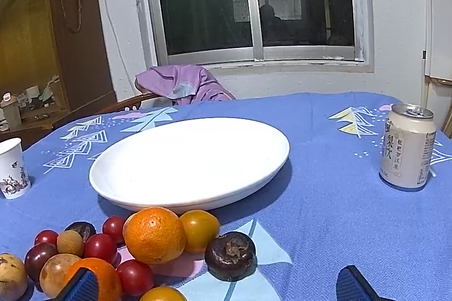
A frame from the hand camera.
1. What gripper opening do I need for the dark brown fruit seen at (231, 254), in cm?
Just about 4.1 cm.
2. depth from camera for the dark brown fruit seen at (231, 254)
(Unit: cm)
About 23.0 cm from the camera.
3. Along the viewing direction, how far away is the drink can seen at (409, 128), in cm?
The camera is 26.8 cm from the drink can seen at (409, 128).
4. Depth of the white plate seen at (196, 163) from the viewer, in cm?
It's about 40.8 cm away.
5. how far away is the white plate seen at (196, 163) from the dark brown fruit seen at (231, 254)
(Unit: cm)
About 20.2 cm, straight-line.
